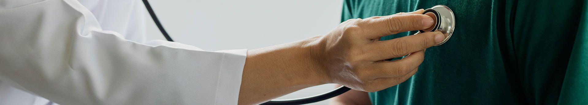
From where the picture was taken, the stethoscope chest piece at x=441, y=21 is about 0.496 m away.
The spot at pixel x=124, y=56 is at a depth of 0.519 m.
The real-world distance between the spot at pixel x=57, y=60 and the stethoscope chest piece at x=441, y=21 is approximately 0.466 m.
